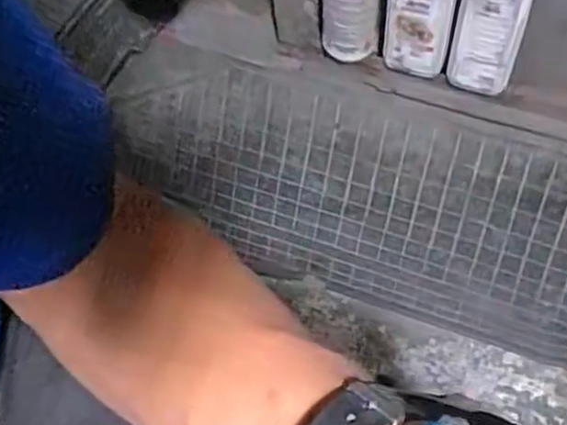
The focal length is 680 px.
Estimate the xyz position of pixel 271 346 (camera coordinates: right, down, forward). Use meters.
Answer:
(-0.004, 0.049, 0.247)

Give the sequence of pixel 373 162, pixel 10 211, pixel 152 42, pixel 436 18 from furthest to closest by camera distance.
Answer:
pixel 152 42
pixel 373 162
pixel 436 18
pixel 10 211

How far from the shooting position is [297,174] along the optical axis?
3.554 feet

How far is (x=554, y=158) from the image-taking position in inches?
40.47

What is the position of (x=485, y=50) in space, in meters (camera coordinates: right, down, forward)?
(0.300, -0.240, 0.997)

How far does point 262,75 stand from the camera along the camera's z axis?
1.20 meters

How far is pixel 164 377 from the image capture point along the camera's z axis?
273 mm

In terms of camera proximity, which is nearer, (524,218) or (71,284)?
(71,284)

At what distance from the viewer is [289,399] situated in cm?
23.0

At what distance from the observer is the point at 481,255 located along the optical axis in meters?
0.98

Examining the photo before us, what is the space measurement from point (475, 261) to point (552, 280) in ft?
0.38

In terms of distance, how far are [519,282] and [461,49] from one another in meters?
0.36

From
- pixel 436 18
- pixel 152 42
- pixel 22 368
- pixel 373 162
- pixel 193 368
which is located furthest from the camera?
pixel 152 42

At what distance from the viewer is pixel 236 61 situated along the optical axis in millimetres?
1209

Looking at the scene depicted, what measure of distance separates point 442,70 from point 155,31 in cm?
49.0

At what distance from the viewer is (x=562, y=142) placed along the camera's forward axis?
1.04 meters

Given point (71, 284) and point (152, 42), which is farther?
point (152, 42)

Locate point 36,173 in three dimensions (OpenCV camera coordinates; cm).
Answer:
(-9.8, -1.5, 29.0)

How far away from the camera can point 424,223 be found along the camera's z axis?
1.03 metres

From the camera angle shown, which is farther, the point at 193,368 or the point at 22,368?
the point at 22,368

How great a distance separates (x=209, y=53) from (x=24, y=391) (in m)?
0.90

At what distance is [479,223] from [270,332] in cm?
81.6

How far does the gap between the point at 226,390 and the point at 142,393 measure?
47 mm
